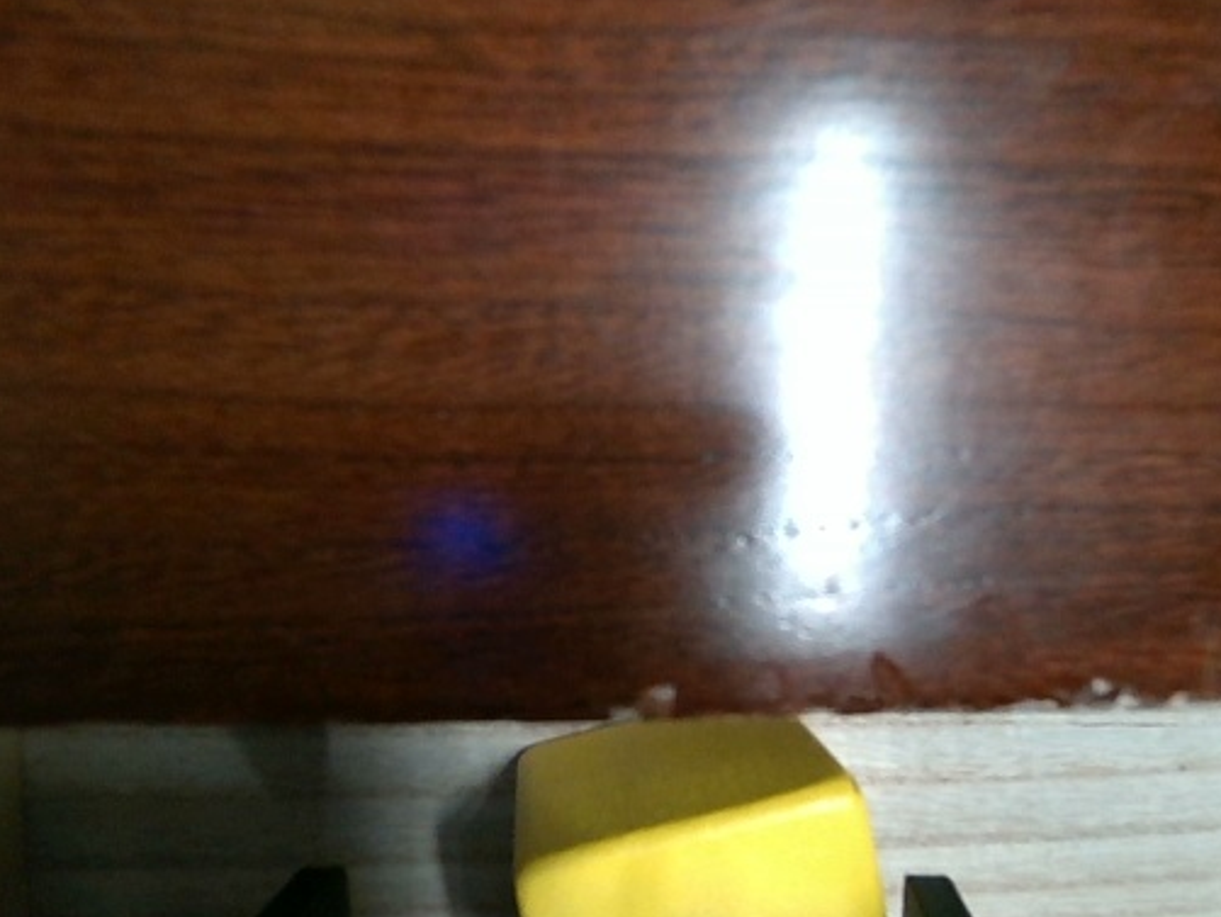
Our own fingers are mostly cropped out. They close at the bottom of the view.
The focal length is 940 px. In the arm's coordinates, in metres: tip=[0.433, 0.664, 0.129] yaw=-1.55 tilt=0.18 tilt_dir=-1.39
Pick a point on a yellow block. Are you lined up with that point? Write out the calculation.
Yellow block: pixel (699, 874)
Spot straight below the gripper: (634, 898)
Offset right in the image ≈ 0.004 m
Offset up in the image ≈ 0.021 m
Image right, in the arm's axes = (cos(yaw), sin(yaw)) = (cos(-1.55), sin(-1.55)) = (0.021, -1.000)
Image up, in the arm's axes = (-sin(yaw), cos(yaw)) = (1.000, 0.021)
Move = offset right × image right + offset up × image up = 0.004 × (0.021, -1.000) + 0.021 × (1.000, 0.021) = (0.021, -0.004) m
Goal = tip + move = (0.433, 0.664) + (0.021, -0.004) = (0.454, 0.660) m
Distance to move = √(0.021² + (-0.004)²) = 0.021 m
Lined up (within 0.02 m)? 0.021 ≥ 0.02, so no
